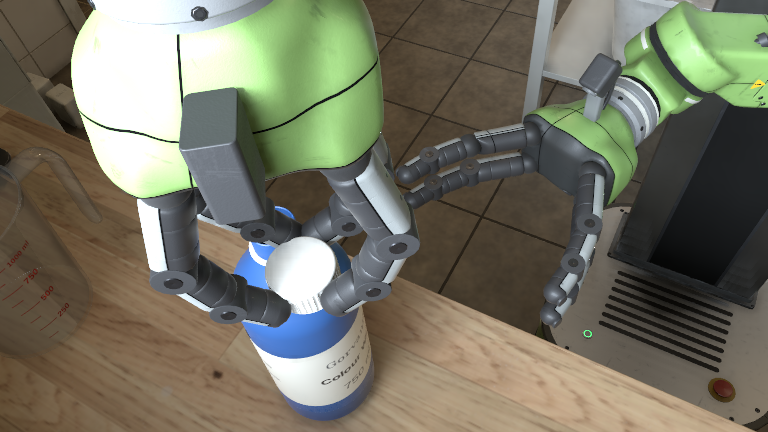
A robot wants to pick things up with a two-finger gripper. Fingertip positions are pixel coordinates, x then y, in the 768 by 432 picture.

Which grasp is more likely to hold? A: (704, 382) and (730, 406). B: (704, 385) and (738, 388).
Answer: B

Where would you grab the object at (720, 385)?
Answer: [[708, 378], [735, 401]]

